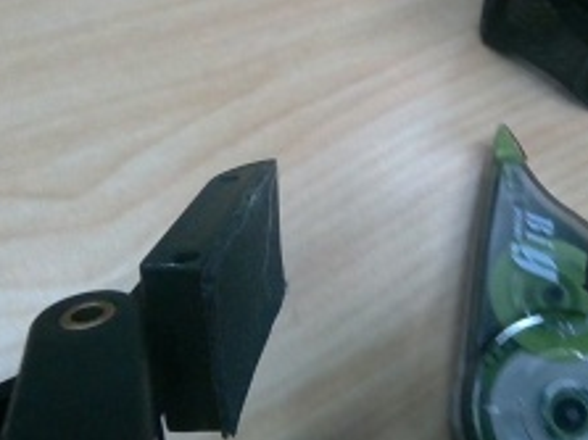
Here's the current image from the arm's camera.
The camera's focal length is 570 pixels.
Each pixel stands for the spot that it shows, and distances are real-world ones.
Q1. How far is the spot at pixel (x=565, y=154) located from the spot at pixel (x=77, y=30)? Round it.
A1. 16 cm

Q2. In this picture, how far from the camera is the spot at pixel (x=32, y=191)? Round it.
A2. 16 cm

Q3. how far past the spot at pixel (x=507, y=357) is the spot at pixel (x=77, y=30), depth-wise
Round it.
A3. 8 cm

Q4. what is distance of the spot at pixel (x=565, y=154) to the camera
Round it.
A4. 16 cm

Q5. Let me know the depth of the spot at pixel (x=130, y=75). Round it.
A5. 18 cm

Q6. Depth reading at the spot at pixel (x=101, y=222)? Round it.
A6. 16 cm

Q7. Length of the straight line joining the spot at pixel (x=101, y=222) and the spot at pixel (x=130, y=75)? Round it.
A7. 5 cm

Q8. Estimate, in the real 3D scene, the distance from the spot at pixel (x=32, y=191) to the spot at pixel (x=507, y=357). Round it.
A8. 13 cm

